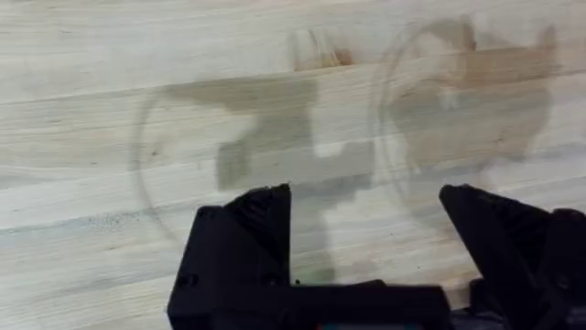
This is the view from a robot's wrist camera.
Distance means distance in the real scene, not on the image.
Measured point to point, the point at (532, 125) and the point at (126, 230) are 54.9 cm apart.
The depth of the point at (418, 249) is 46.2 cm.
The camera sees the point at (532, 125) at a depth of 45.7 cm.
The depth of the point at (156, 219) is 40.5 cm.
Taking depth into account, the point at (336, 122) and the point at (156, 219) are 25.1 cm apart.
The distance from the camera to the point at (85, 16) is 35.9 cm.
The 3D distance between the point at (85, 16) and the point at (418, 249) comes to 49.6 cm.
